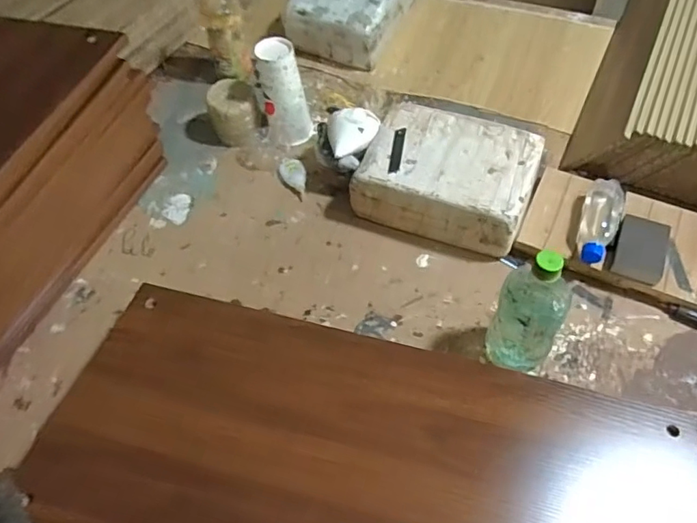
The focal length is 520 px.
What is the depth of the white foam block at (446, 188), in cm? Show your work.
Edges: (366, 151), (531, 199)
True span: about 26.7 cm
Apparent span = sqrt((531 - 366)^2 + (199 - 151)^2) = 172 px
Distance = focal length * true span / apparent span = 520 * 26.7 / 172 = 80.7 cm
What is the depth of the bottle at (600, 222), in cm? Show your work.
Edges: (609, 179), (590, 266)
True span: about 13.3 cm
Apparent span = sqrt((609 - 590)^2 + (266 - 179)^2) = 89 px
Distance = focal length * true span / apparent span = 520 * 13.3 / 89 = 77.7 cm
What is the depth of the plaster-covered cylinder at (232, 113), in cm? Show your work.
Edges: (232, 78), (232, 147)
True span: about 12.0 cm
Apparent span = 147 - 78 = 69 px
Distance = focal length * true span / apparent span = 520 * 12.0 / 69 = 90.4 cm
